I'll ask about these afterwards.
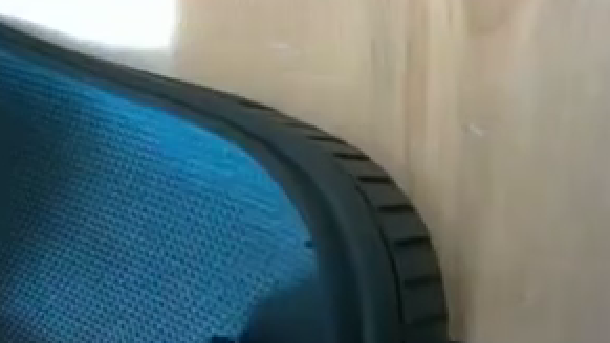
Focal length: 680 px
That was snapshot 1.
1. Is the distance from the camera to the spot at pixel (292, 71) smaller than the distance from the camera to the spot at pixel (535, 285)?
no
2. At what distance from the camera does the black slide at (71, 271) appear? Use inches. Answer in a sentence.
In camera coordinates, the black slide at (71, 271) has a depth of 4.8 in.
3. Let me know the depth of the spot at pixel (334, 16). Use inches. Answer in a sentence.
From the lens, the spot at pixel (334, 16) is about 5.0 in away.
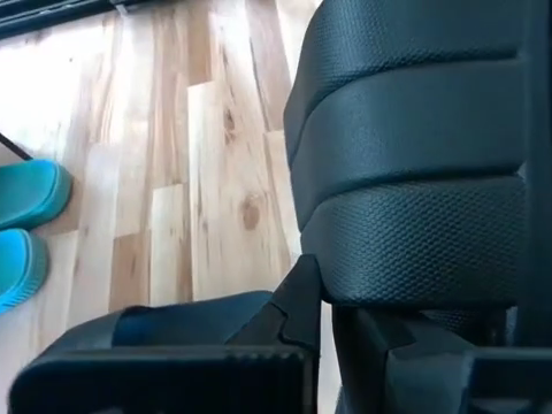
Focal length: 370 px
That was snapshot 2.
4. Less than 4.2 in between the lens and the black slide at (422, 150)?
yes
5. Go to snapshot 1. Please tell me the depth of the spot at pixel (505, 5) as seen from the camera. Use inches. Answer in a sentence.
As far as I can tell, the spot at pixel (505, 5) is 4.3 in from the camera.
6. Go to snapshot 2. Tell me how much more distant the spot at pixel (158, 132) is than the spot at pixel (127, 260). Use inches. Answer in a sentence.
The extra depth of the spot at pixel (158, 132) over the spot at pixel (127, 260) is 2.7 in.
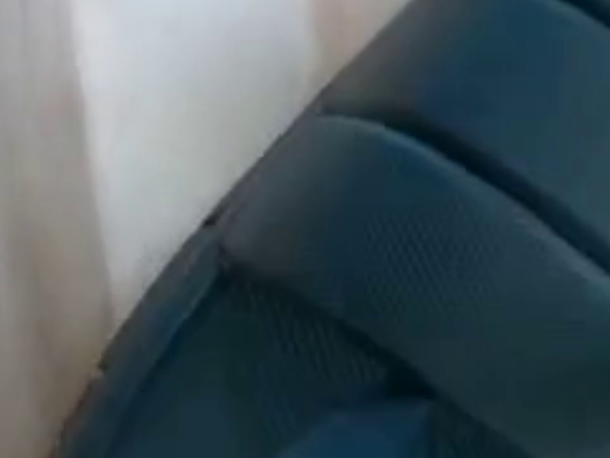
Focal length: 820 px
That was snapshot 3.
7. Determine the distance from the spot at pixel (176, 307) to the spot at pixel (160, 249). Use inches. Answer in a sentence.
The distance of the spot at pixel (176, 307) from the spot at pixel (160, 249) is about 1.0 in.
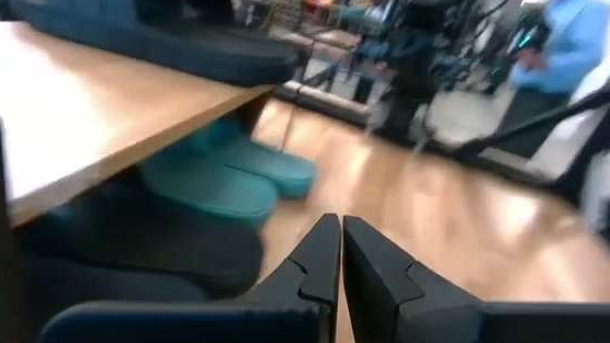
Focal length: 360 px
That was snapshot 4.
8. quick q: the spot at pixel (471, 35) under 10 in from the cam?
no
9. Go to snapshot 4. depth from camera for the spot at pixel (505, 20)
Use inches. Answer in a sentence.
As far as I can tell, the spot at pixel (505, 20) is 21.7 in from the camera.
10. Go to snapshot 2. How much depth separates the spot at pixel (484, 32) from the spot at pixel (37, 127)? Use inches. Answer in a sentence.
The front-to-back separation from the spot at pixel (484, 32) back to the spot at pixel (37, 127) is 17.4 in.
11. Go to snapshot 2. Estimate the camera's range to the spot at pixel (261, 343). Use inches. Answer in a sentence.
Relative to the camera, the spot at pixel (261, 343) sits at a depth of 2.3 in.
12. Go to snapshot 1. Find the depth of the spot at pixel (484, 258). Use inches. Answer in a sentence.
Measured from the camera, the spot at pixel (484, 258) is 4.2 in away.
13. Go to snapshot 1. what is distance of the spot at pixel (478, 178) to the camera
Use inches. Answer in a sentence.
From where the picture was taken, the spot at pixel (478, 178) is about 4.3 in away.
